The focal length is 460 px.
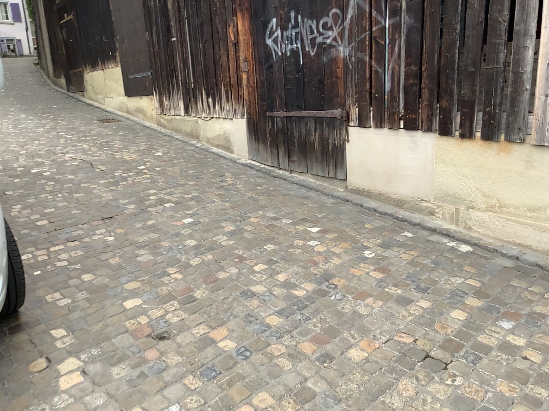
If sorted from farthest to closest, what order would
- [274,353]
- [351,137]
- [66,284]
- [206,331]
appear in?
[351,137]
[66,284]
[206,331]
[274,353]

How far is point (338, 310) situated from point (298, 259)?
706mm

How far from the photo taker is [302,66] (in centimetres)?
464

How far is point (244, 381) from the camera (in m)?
2.07

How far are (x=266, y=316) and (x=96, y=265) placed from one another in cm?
138

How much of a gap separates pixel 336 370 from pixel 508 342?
2.93ft

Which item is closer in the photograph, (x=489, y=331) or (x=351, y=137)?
(x=489, y=331)

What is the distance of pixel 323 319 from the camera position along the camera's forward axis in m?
2.53

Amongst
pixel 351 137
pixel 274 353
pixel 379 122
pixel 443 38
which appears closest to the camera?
pixel 274 353

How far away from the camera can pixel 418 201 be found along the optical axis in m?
3.84

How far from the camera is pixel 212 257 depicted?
332 cm

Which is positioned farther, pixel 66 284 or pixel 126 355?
pixel 66 284

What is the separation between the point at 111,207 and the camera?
4367 mm

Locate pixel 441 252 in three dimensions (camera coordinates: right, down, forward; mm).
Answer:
(1233, 337, 3273)

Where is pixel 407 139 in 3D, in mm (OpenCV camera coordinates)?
(1142, -553, 3787)

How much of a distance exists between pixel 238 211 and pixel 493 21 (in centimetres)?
248

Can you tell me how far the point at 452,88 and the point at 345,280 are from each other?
5.45 ft

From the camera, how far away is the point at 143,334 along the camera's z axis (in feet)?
7.99

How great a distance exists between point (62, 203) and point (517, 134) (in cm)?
399

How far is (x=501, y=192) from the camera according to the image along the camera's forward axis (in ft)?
10.7

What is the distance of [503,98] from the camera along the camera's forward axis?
311cm

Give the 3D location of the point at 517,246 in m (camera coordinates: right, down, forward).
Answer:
(1.76, 0.29, 3.26)
